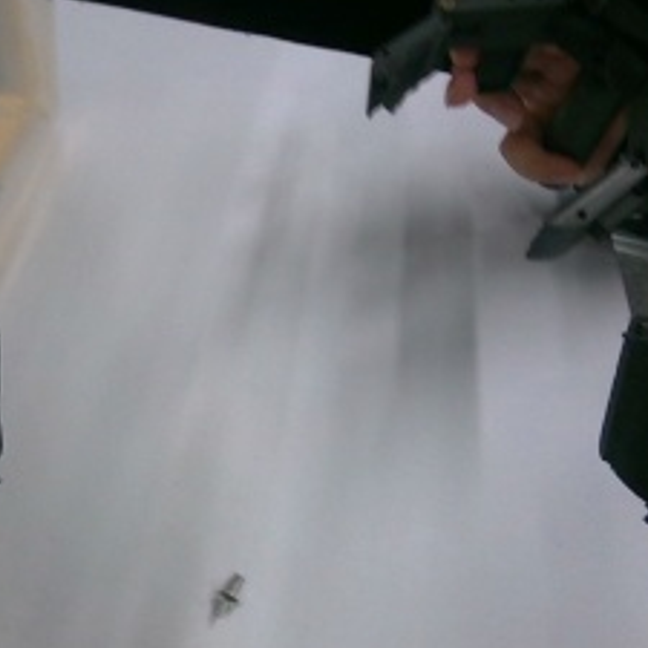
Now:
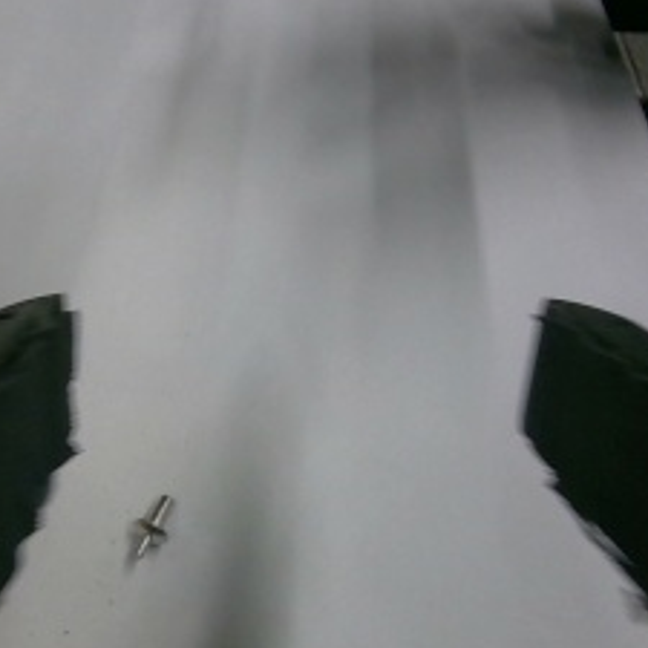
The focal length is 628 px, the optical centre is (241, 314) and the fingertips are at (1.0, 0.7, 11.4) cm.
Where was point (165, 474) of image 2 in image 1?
[237, 559]
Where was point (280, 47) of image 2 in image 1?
[334, 225]
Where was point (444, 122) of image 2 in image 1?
[458, 291]
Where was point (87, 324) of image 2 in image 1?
[186, 447]
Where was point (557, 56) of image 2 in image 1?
[555, 233]
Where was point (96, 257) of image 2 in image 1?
[192, 397]
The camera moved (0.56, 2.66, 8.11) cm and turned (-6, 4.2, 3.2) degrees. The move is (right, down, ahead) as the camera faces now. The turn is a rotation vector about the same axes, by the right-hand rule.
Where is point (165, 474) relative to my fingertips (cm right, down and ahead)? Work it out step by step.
Same point in image 1: (237, 559)
Lens distortion: small
With the camera's turn undone = (237, 559) rotated by (6, -4.2, -3.2) degrees = (203, 488)
Disparity in x = 203 - 165 = 38 px
Pixels from centre = 203 - 241 = -38 px
Depth = (focal length * move right - pixels from centre * move ahead) / disparity = (628 * 0.56 - (-38) * 8.11) / 38 = (351.68 - (-308.18)) / 38 = 659.86 / 38 = 17.4 cm
Right of the camera = (x - centre x) * depth / focal length = (165 - 241) * 17.4 / 628 = -2.1 cm
Down from the camera = (y - centre y) * depth / focal length = (474 - 314) * 17.4 / 628 = 4.4 cm
Offset = (right, down, depth) - fingertips = (-2.1, 4.4, 17.4) - (1.0, 0.7, 11.4) = (-3.1, 3.7, 6.0) cm
Between the fingers? no
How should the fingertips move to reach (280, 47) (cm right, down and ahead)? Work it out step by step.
Same point in image 1: (334, 225)
Lens distortion: small
With the camera's turn undone = (334, 225) rotated by (6, -4.2, -3.2) degrees = (282, 154)
Disparity in y = 154 - 47 = 107 px
Pixels from centre = 154 - 314 = -160 px
Depth = (focal length * move down - pixels from centre * move ahead) / disparity = (628 * 2.66 - (-160) * 8.11) / 107 = (1670.48 - (-1297.6)) / 107 = 2968.08 / 107 = 27.7 cm
Right of the camera = (x - centre x) * depth / focal length = (280 - 241) * 27.7 / 628 = 1.7 cm
Down from the camera = (y - centre y) * depth / focal length = (47 - 314) * 27.7 / 628 = -11.8 cm
Offset = (right, down, depth) - fingertips = (1.7, -11.8, 27.7) - (1.0, 0.7, 11.4) = (0.7, -12.5, 16.3) cm
Between the fingers? no
